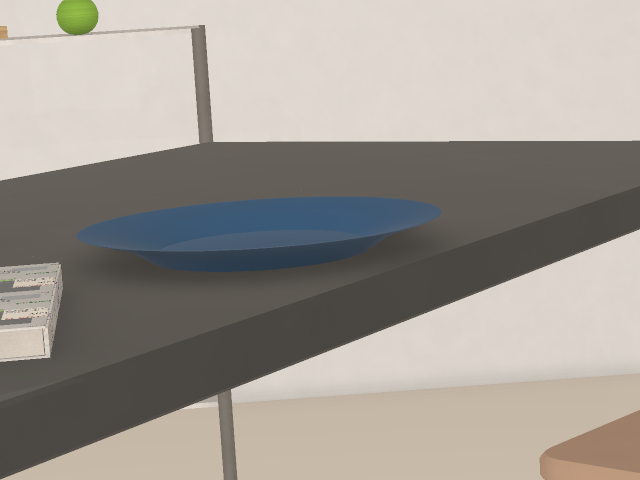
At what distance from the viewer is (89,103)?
3.992 meters

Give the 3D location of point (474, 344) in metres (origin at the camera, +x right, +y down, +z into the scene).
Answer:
(0.371, 0.251, 4.125)

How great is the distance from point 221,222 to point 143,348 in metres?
0.323

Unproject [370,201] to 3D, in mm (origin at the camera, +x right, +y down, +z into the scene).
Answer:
(31, -24, 1065)

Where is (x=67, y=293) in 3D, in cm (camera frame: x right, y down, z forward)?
(-13.2, 2.8, 90.0)

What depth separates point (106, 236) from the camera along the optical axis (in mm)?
1001

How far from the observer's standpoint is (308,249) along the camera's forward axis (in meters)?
0.912

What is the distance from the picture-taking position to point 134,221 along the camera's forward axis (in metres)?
1.048

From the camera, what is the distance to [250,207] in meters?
1.086

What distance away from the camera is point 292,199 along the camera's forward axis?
42.98 inches

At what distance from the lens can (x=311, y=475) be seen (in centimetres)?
346.7

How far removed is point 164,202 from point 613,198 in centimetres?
33.2

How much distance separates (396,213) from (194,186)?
36.1 cm

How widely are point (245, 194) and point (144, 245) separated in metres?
0.285

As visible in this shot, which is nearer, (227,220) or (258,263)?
(258,263)

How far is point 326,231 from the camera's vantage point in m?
1.038

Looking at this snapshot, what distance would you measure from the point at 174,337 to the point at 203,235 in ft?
0.928

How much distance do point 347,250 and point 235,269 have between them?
0.062 metres

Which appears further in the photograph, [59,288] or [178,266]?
[178,266]

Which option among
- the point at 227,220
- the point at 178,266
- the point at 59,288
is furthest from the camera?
the point at 227,220

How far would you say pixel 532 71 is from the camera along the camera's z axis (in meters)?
4.037

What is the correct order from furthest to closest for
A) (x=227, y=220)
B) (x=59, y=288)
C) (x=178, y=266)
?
(x=227, y=220), (x=178, y=266), (x=59, y=288)
